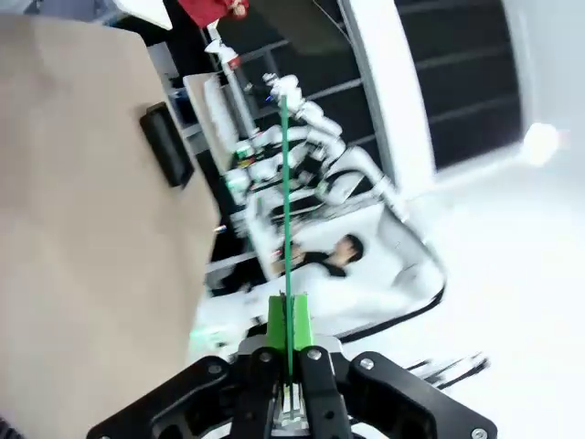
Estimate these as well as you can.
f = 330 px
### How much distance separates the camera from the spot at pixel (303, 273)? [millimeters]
938 millimeters from the camera.

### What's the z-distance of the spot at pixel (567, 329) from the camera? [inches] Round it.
87 inches or so.

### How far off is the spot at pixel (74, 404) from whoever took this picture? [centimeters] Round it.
Its depth is about 23 centimeters.

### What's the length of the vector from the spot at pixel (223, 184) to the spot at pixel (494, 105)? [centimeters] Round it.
I'd say 504 centimeters.

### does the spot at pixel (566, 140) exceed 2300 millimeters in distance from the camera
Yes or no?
yes

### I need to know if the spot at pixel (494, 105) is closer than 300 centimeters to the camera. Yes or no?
no

